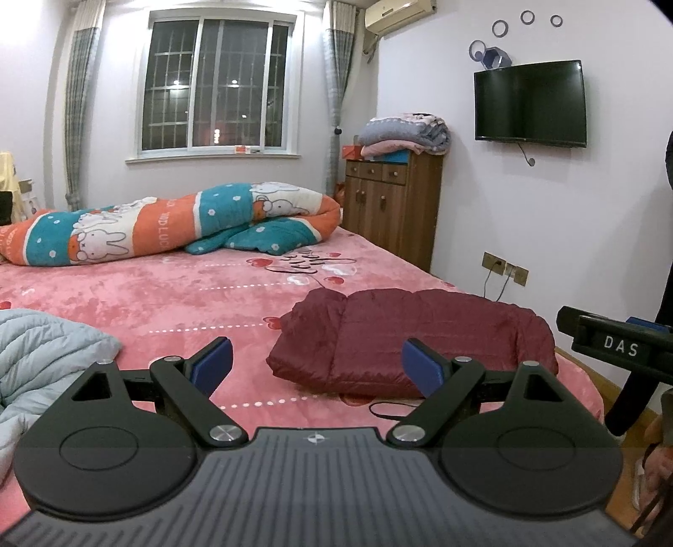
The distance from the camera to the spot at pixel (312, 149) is 2288 millimeters.
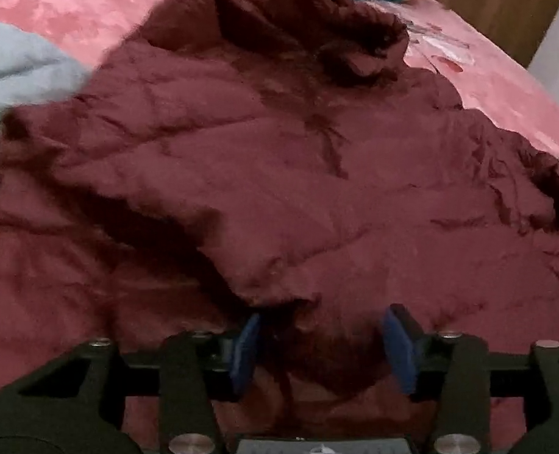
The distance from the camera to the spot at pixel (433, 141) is 338 millimeters.
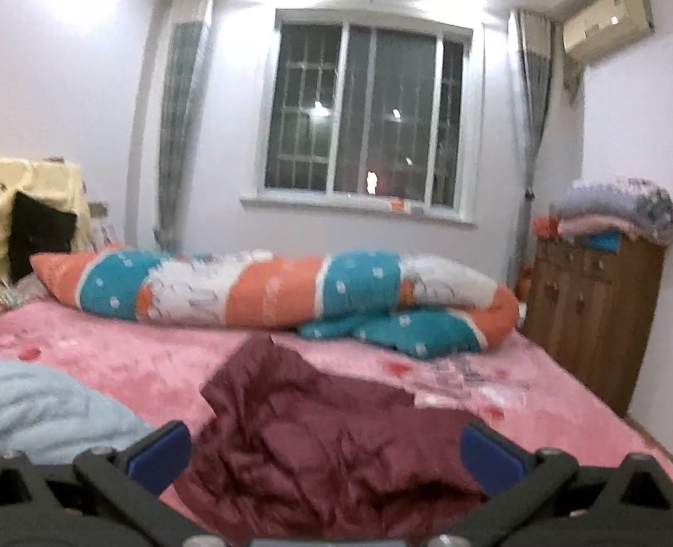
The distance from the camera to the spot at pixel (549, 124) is 2102 millimeters.
